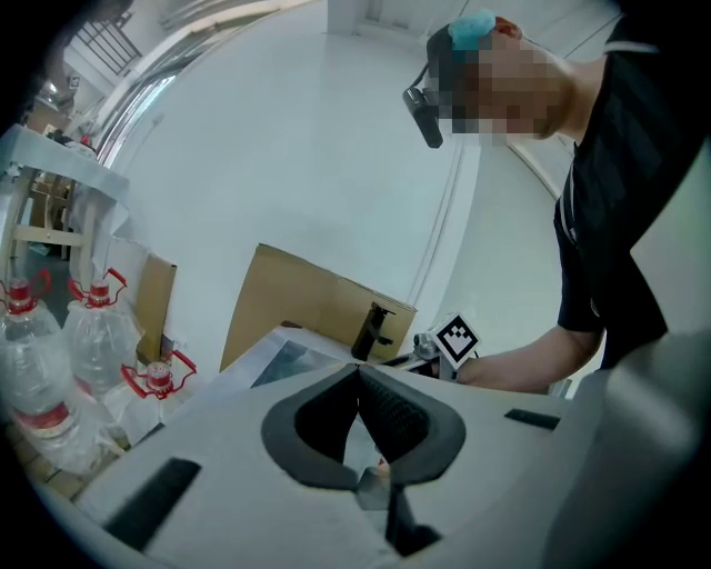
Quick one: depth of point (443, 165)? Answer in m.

about 0.634 meters

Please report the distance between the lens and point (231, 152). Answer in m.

about 0.525 meters

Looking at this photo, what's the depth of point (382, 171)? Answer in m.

about 0.599 meters

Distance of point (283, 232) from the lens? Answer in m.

about 0.556 meters

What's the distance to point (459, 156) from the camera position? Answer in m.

about 0.644 meters

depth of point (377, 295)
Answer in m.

about 0.570 meters

